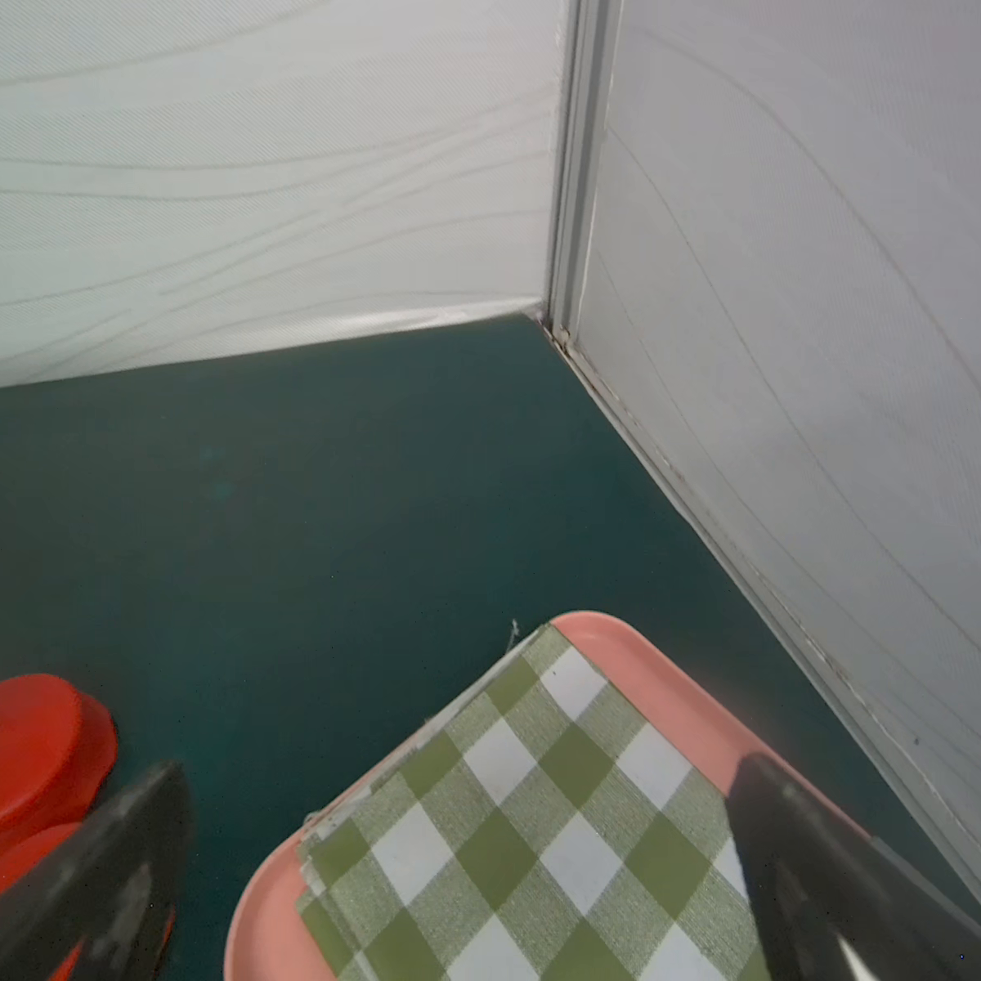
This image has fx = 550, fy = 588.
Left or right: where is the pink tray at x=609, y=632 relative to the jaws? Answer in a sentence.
The pink tray at x=609, y=632 lies to the gripper's right.
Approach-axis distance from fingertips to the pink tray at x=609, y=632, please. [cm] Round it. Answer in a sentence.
Depth-wise, along the approach, the pink tray at x=609, y=632 lies in front of the fingers by 17 cm.
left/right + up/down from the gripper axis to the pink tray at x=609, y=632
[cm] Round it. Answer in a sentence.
To line the gripper up with the pink tray at x=609, y=632 in its own frame, it should move 8 cm right and 12 cm down.
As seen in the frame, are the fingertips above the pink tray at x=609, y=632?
No.
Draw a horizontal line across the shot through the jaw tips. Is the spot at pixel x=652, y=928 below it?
Yes.
